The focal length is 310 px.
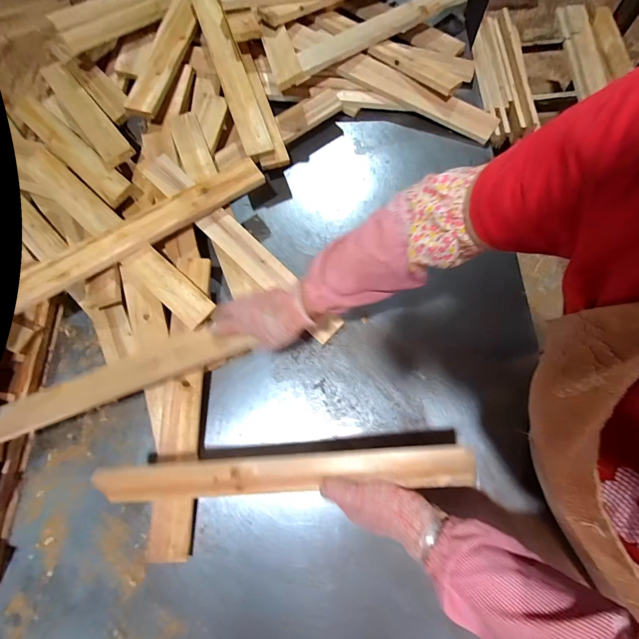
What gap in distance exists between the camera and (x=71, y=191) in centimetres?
58.8

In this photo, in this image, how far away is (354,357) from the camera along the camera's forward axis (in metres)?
0.569

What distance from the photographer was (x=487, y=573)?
299mm

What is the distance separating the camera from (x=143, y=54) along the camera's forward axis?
761 millimetres

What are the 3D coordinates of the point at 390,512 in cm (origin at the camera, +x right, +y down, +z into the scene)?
(8.3, 22.6, 35.9)

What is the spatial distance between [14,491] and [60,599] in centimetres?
19.3

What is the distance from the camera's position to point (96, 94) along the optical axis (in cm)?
70.6

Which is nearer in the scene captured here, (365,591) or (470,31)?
(365,591)

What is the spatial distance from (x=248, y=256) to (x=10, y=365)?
0.492 m

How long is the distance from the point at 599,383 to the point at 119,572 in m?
0.669

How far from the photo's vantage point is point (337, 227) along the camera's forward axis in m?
0.654

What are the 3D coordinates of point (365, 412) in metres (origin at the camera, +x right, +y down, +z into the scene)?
(0.080, 0.163, 0.536)

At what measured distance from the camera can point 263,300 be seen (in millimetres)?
464

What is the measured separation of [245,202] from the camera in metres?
0.673

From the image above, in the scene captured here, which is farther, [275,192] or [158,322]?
[275,192]

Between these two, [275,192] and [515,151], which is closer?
[515,151]

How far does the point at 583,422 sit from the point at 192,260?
588mm

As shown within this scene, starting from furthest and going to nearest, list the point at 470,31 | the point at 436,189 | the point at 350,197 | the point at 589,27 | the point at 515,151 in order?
the point at 589,27 → the point at 470,31 → the point at 350,197 → the point at 436,189 → the point at 515,151

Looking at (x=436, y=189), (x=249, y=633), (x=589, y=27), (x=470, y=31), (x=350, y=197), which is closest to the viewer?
(x=436, y=189)

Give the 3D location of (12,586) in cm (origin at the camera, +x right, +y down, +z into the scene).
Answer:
(-47.4, 41.2, 47.4)

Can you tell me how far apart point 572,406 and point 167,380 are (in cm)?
52.8

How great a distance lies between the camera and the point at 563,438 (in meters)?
0.214

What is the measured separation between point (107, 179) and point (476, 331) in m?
0.759
